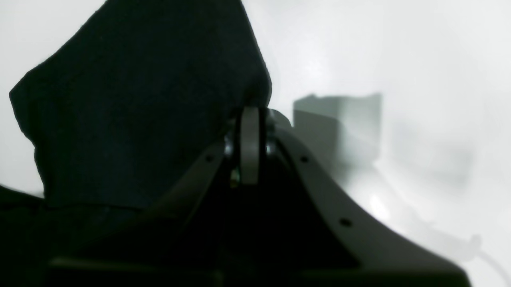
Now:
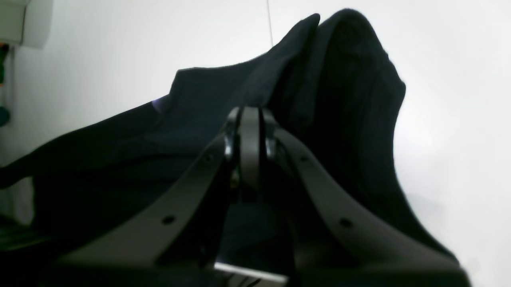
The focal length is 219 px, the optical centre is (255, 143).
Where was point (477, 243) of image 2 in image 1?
out of view
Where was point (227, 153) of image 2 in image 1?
on the gripper
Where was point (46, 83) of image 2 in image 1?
out of view
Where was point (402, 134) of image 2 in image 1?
out of view
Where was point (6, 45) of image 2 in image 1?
out of view
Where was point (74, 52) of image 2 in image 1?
out of view
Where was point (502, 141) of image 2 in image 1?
out of view
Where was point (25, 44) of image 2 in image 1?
out of view
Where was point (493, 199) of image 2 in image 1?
out of view
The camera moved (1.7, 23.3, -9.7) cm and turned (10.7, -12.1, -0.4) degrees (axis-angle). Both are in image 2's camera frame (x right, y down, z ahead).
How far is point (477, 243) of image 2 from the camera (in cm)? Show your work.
In image 1: out of view, so can't triangulate
Depth by eye ≈ 14.9 cm
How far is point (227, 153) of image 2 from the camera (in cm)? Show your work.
In image 1: it moves with the camera, so can't triangulate
Depth by eye ≈ 8.9 cm
